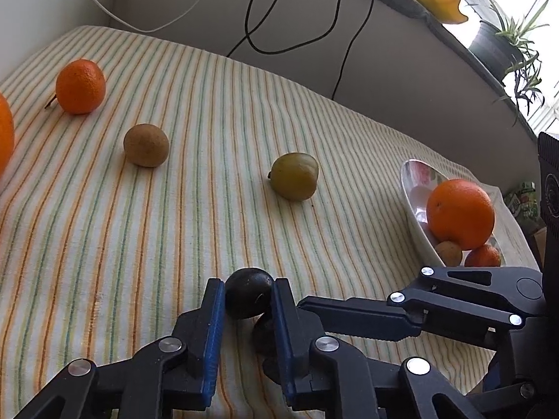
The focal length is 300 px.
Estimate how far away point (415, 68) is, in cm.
44.1
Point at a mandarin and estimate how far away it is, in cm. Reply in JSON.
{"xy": [80, 86], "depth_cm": 15.6}
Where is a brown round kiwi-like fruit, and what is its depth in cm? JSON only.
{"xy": [145, 145], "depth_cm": 15.8}
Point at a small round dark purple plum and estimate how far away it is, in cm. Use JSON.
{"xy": [248, 298], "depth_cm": 11.7}
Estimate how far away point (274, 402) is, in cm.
10.9
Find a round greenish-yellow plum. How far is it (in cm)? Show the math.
Location: (294, 177)
Endpoints: (269, 173), (317, 180)
Size in pixels = sqrt((317 - 269)**2 + (180 - 173)**2) = 49 px
Real size ~ 3.2 cm
Distance = focal length * real size / size in pixels = 300 * 3.2 / 49 = 19.6 cm
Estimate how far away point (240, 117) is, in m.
0.238
